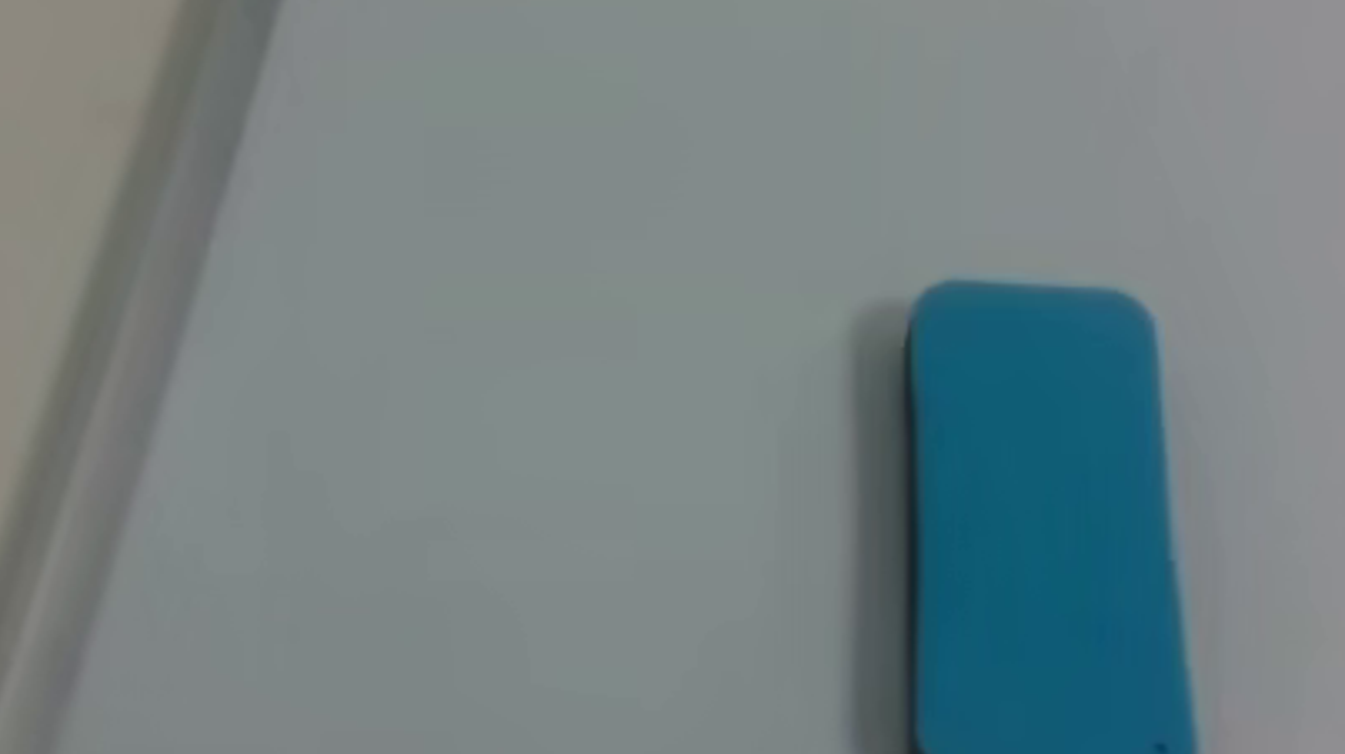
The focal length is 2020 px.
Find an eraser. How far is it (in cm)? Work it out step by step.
Location: (1049, 652)
Opposite edges: (917, 551), (1174, 549)
Apparent span = √((1174 − 917)² + (551 − 549)²) = 257 px
Real span ≈ 4.7 cm
Distance from the camera = focal length × real span / apparent span = 2020 × 4.7 / 257 = 36.9 cm
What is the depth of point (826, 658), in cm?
36.6
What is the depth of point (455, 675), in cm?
35.9
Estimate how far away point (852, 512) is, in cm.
38.6
